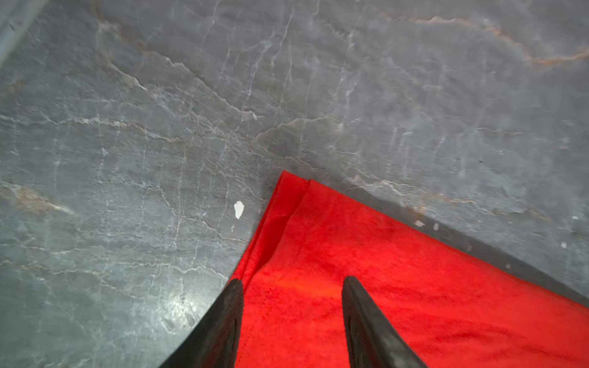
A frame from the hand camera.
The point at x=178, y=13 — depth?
Estimated at 12.3 centimetres.
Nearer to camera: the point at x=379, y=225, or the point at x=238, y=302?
The nearer one is the point at x=238, y=302.
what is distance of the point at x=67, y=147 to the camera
Depth: 11.8 centimetres.
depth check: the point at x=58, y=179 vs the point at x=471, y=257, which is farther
The point at x=471, y=257 is deeper.
